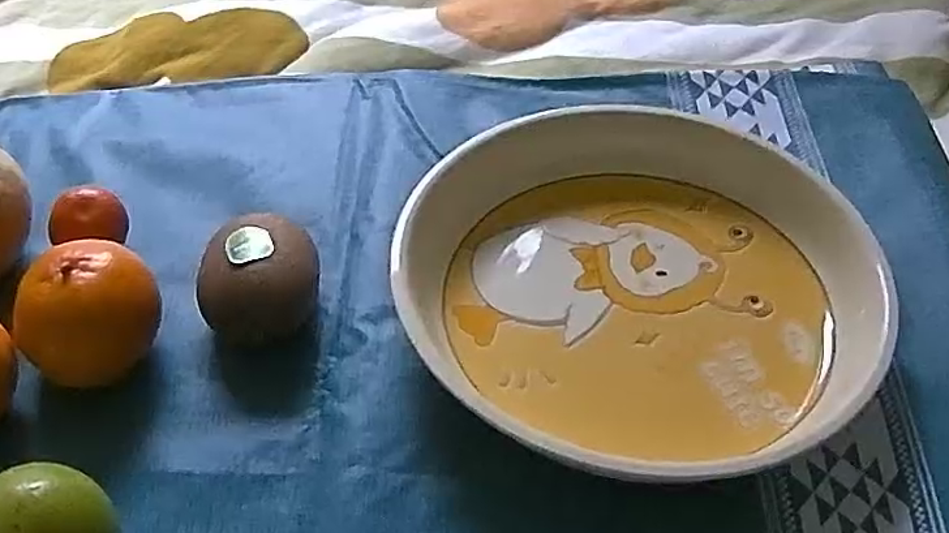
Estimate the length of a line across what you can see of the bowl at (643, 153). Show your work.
True size ≈ 19.7 cm
Edges: (393, 242), (893, 347)
Size in pixels = √((893 − 393)² + (347 − 242)²) = 511 px
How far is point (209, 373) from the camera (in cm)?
38.1
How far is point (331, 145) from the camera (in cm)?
47.1
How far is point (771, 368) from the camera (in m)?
0.369
